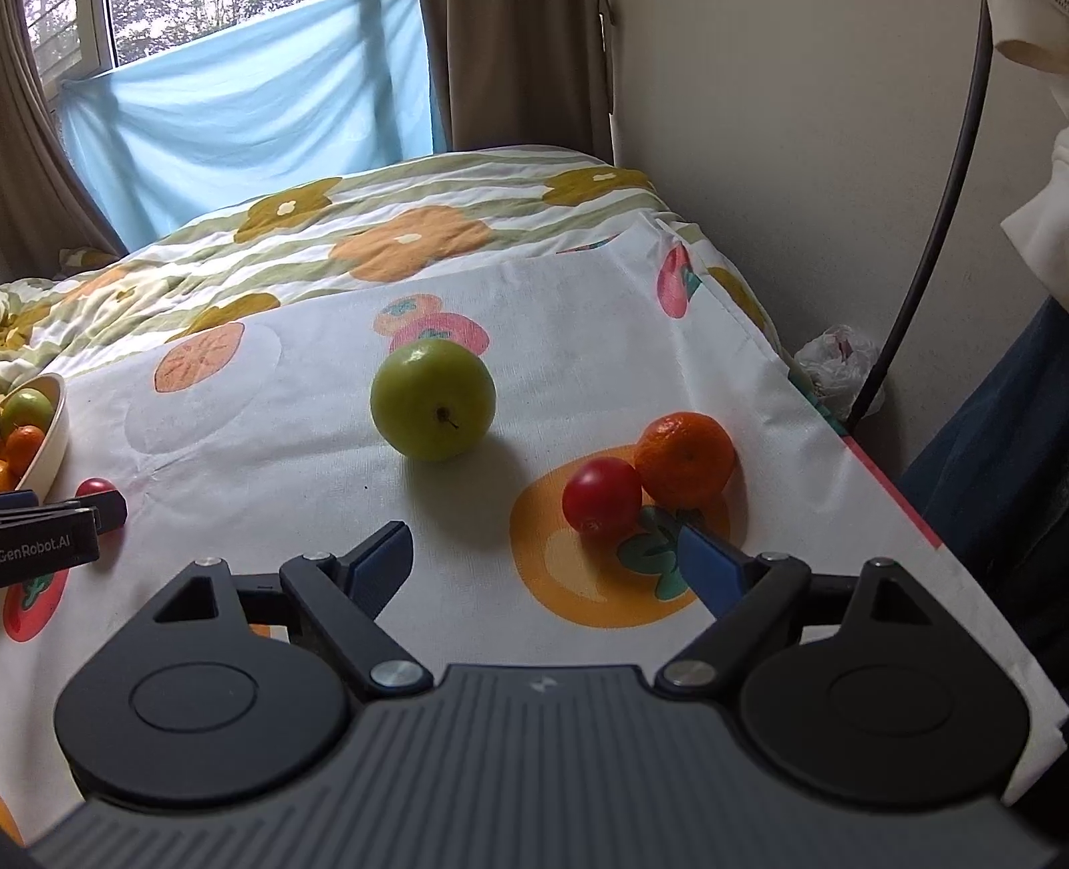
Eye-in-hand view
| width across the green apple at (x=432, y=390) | 52mm |
